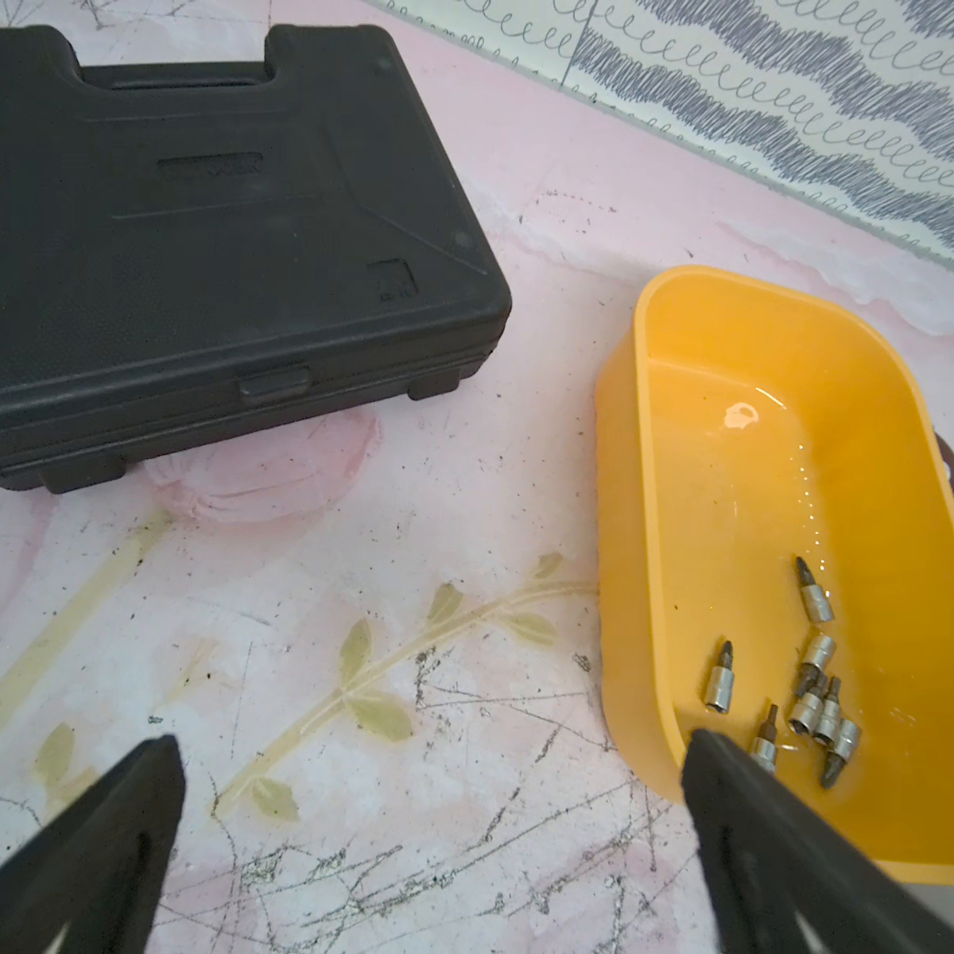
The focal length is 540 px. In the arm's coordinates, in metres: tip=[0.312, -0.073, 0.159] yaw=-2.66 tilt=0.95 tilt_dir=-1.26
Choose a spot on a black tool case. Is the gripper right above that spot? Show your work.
Black tool case: at (196, 256)
Going straight down, the gripper lands at: (357, 756)
Error right in the picture ≈ -0.080 m
Error up in the picture ≈ 0.167 m
Picture right, in the arm's axes = (cos(yaw), sin(yaw)) = (cos(-2.66), sin(-2.66)) = (-0.886, -0.463)
Picture up, in the arm's axes = (-sin(yaw), cos(yaw)) = (0.463, -0.886)
Move = error right * picture right + error up * picture up = -0.080 * (-0.886, -0.463) + 0.167 * (0.463, -0.886) = (0.148, -0.111) m
Target = tip + move = (0.312, -0.073) + (0.148, -0.111) = (0.460, -0.184) m
Length of the move = sqrt(0.148^2 + (-0.111)^2) = 0.185 m
Lined up (within 0.02 m)? 0.185 >= 0.02, so no
